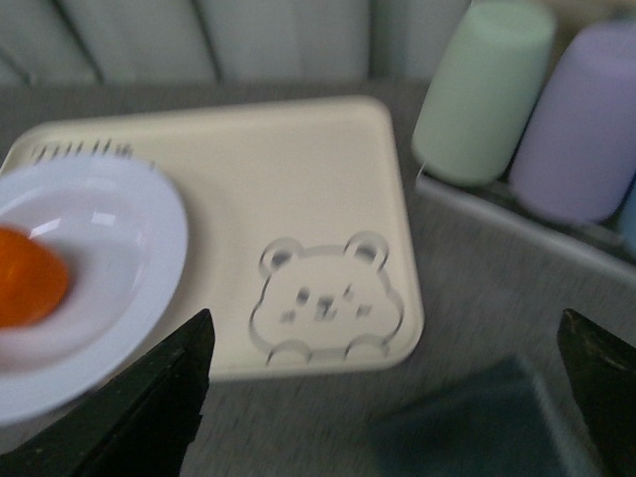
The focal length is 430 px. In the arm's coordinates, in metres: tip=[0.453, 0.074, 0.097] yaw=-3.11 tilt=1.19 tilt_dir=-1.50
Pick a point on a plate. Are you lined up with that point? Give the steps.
Plate: pixel (105, 211)
Going straight down, the gripper lands at: (381, 464)
Gap right in the picture ≈ -0.244 m
Gap up in the picture ≈ 0.201 m
Picture right, in the arm's axes = (cos(yaw), sin(yaw)) = (cos(-3.11), sin(-3.11)) = (-1.000, -0.032)
Picture up, in the arm's axes = (-sin(yaw), cos(yaw)) = (0.032, -1.000)
Move = gap right × picture right + gap up × picture up = -0.244 × (-1.000, -0.032) + 0.201 × (0.032, -1.000) = (0.250, -0.193) m
New position = tip + move = (0.453, 0.074) + (0.250, -0.193) = (0.703, -0.119) m
Distance to move = √(0.250² + (-0.193)²) = 0.316 m
Lined up (within 0.02 m)? 0.316 ≥ 0.02, so no
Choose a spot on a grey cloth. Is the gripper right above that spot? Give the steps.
Grey cloth: pixel (496, 292)
Going straight down, the gripper lands at: (381, 464)
Gap right in the picture ≈ 0.093 m
Gap up in the picture ≈ 0.118 m
Picture right, in the arm's axes = (cos(yaw), sin(yaw)) = (cos(-3.11), sin(-3.11)) = (-1.000, -0.032)
Picture up, in the arm's axes = (-sin(yaw), cos(yaw)) = (0.032, -1.000)
Move = gap right × picture right + gap up × picture up = 0.093 × (-1.000, -0.032) + 0.118 × (0.032, -1.000) = (-0.089, -0.121) m
New position = tip + move = (0.453, 0.074) + (-0.089, -0.121) = (0.364, -0.047) m
Distance to move = √((-0.089)² + (-0.121)²) = 0.150 m
Lined up (within 0.02 m)? 0.150 ≥ 0.02, so no
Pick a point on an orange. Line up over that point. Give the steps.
Orange: pixel (34, 276)
Going straight down, the gripper lands at: (381, 464)
Gap right in the picture ≈ -0.243 m
Gap up in the picture ≈ 0.110 m
Picture right, in the arm's axes = (cos(yaw), sin(yaw)) = (cos(-3.11), sin(-3.11)) = (-1.000, -0.032)
Picture up, in the arm's axes = (-sin(yaw), cos(yaw)) = (0.032, -1.000)
Move = gap right × picture right + gap up × picture up = -0.243 × (-1.000, -0.032) + 0.110 × (0.032, -1.000) = (0.247, -0.102) m
New position = tip + move = (0.453, 0.074) + (0.247, -0.102) = (0.700, -0.028) m
Distance to move = √(0.247² + (-0.102)²) = 0.267 m
Lined up before moving (within 0.02 m)? 0.267 ≥ 0.02, so no
